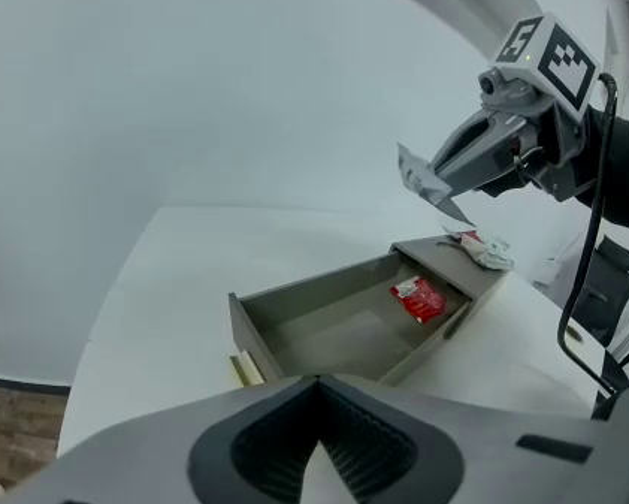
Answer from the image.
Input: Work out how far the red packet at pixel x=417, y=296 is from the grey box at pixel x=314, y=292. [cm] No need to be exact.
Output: 13
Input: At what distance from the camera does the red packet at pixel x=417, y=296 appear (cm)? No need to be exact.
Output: 26
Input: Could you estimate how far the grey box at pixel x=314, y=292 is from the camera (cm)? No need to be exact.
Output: 21
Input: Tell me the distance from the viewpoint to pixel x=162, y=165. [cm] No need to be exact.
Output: 38
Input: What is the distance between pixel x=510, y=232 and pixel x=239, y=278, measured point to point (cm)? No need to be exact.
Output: 134
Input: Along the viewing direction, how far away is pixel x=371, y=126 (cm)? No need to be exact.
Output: 49
